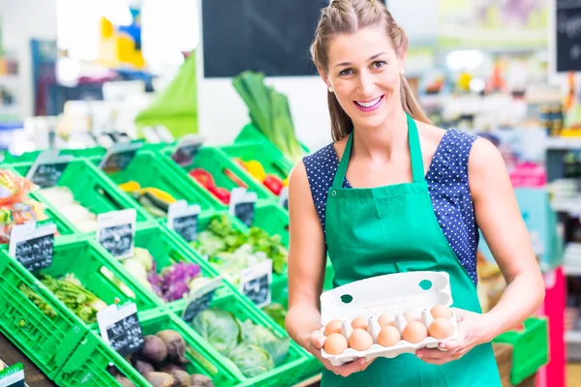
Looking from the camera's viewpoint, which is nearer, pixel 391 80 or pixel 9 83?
pixel 391 80

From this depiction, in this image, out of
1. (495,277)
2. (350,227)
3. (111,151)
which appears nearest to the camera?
(350,227)

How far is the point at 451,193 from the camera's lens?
77.1 inches

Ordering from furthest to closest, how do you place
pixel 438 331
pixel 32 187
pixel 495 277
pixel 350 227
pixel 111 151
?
pixel 495 277
pixel 111 151
pixel 32 187
pixel 350 227
pixel 438 331

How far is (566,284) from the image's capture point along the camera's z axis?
22.2 feet

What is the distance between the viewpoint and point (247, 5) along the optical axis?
4.60m

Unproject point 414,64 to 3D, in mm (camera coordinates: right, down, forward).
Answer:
(1176, -1222, 7820)

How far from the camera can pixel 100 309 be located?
2602 mm

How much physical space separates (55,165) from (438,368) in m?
1.70

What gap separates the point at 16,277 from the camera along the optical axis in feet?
7.79

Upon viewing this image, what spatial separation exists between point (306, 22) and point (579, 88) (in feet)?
9.89

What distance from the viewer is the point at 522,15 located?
7.42 m

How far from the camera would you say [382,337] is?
1.76 m

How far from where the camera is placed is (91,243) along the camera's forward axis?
2770 mm

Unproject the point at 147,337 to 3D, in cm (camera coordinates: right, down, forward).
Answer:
(-45, 45, 258)

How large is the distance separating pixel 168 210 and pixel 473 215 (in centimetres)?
156

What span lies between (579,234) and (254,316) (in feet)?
14.4

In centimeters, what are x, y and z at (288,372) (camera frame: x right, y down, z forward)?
(-1, 60, 277)

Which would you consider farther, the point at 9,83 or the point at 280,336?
the point at 9,83

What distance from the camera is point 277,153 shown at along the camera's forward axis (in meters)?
4.38

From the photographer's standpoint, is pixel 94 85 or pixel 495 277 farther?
pixel 94 85

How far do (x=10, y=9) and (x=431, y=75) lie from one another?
5.95 meters

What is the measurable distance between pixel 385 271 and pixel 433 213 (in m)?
0.18
